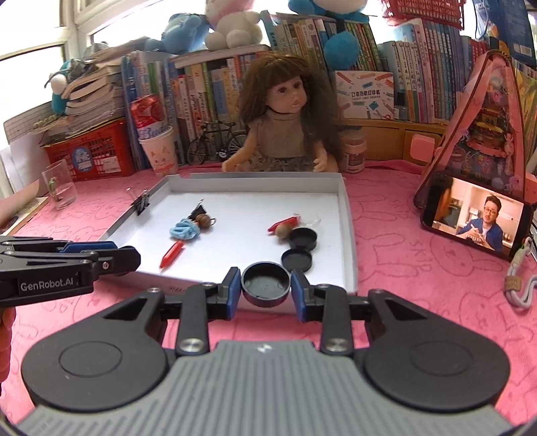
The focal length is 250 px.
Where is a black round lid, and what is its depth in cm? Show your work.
Position in the image: (295, 258)
Endpoints: (281, 261), (311, 259)
Size in the image = sqrt((311 - 281)**2 + (261 - 259)**2) = 30 px
True size ~ 3.2 cm
Depth = focal length * true size / size in the image = 250 * 3.2 / 30 = 26.7 cm
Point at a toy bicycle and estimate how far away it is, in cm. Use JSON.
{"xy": [200, 147], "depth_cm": 53.7}
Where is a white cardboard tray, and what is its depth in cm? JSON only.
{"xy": [245, 203], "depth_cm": 37.7}
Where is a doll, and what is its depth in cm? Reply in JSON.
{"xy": [288, 111], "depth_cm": 38.3}
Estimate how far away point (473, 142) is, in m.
0.235
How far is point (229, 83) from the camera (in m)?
0.489
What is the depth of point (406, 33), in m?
0.343
